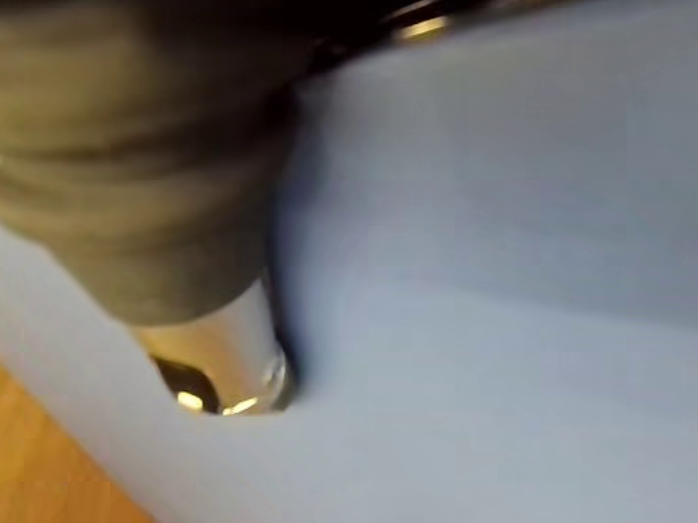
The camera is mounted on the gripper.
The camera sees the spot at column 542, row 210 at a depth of 0.080 meters.
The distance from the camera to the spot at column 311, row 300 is 0.119 meters.
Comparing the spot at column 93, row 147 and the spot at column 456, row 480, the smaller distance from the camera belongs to the spot at column 93, row 147.
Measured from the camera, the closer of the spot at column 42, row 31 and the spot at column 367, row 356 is the spot at column 42, row 31.
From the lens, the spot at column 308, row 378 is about 0.151 meters away.
